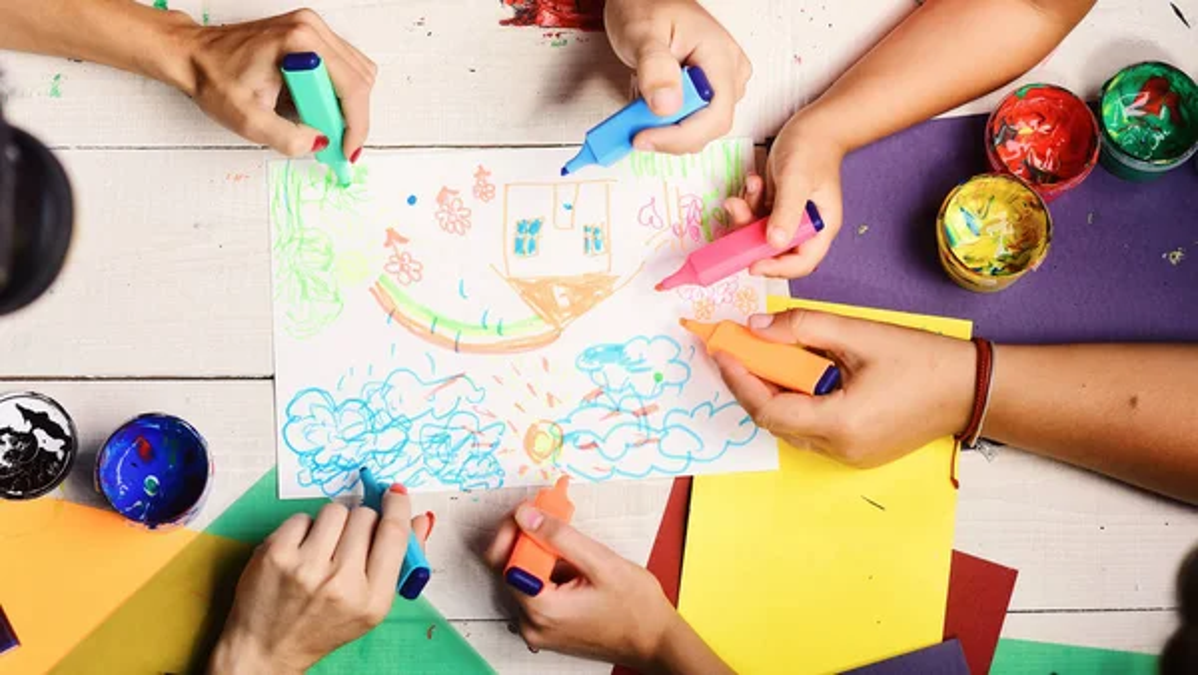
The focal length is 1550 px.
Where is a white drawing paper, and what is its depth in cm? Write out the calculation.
Location: (502, 320)
Edges: (274, 328), (761, 308)
Size in pixels = sqrt((761 - 274)^2 + (328 - 308)^2) = 487 px
True size: about 29.7 cm
Distance from the camera = focal length * true size / size in pixels = 1550 * 29.7 / 487 = 94.5 cm
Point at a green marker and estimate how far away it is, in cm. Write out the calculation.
Location: (318, 108)
Edges: (296, 52), (348, 184)
Size in pixels = sqrt((348 - 296)^2 + (184 - 52)^2) = 142 px
True size: about 8.0 cm
Distance from the camera = focal length * true size / size in pixels = 1550 * 8.0 / 142 = 87.3 cm
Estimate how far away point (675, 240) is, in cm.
95.0
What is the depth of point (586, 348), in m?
0.940
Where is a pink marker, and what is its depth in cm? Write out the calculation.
Location: (737, 252)
Edges: (657, 286), (821, 218)
Size in pixels = sqrt((821 - 657)^2 + (286 - 218)^2) = 178 px
True size: about 10.4 cm
Distance from the camera = focal length * true size / size in pixels = 1550 * 10.4 / 178 = 90.6 cm
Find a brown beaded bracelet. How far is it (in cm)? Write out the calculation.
Location: (979, 402)
Edges: (957, 486), (991, 342)
Size in pixels = sqrt((991 - 957)^2 + (486 - 342)^2) = 148 px
True size: about 8.9 cm
Distance from the camera = focal length * true size / size in pixels = 1550 * 8.9 / 148 = 93.2 cm
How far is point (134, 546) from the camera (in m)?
0.930
